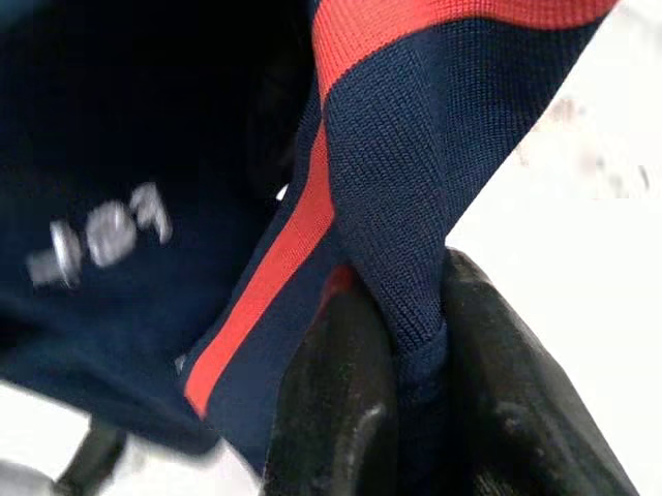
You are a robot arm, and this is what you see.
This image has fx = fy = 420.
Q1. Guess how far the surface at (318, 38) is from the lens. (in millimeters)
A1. 78 millimetres.

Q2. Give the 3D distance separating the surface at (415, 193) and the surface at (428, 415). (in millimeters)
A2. 37 millimetres.

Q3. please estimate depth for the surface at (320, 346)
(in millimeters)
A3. 64 millimetres.

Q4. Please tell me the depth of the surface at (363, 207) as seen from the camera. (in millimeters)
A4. 70 millimetres.

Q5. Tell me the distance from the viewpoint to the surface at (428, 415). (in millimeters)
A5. 68 millimetres.

